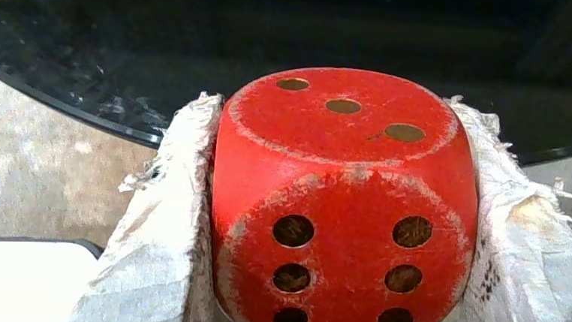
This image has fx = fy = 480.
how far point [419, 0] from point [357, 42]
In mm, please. Roughly 51 millimeters in a straight line.
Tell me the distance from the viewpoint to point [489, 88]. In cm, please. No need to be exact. About 28 centimeters from the camera.
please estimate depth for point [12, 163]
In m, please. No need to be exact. Estimated at 0.75 meters.
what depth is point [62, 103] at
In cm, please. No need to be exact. 29 centimeters.
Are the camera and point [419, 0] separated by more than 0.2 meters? Yep
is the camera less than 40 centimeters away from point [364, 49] Yep
